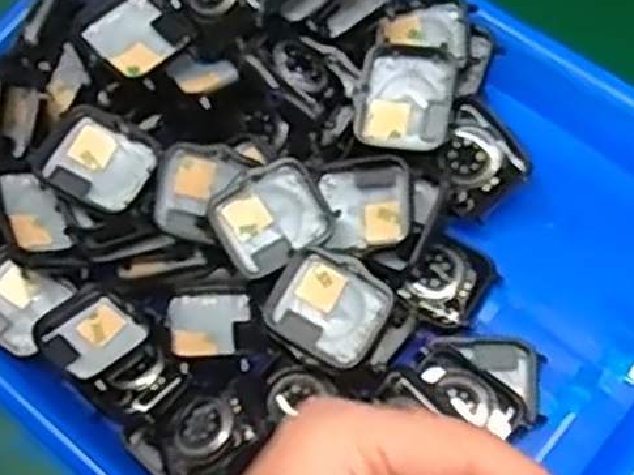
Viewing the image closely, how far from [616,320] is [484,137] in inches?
3.42

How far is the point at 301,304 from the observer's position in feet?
1.193

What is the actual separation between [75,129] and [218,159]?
0.058 meters

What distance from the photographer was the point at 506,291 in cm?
37.6

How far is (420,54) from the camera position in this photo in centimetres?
38.2

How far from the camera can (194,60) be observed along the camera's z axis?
39.2cm

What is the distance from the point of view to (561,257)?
1.231ft

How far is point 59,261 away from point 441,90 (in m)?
0.165

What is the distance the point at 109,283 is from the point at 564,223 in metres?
0.183

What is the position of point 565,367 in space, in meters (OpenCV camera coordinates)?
(0.095, 0.050, 0.359)

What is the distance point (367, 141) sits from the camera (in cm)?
37.9

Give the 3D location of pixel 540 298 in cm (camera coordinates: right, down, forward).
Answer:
(8.8, 2.5, 37.3)

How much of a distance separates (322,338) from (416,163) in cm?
7.7

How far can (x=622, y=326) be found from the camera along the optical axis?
35.9 cm

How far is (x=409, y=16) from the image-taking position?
0.396 m

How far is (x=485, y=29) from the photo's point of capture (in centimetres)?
38.9

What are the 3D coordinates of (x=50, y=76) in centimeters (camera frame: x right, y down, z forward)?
(-11.3, -6.8, 41.1)
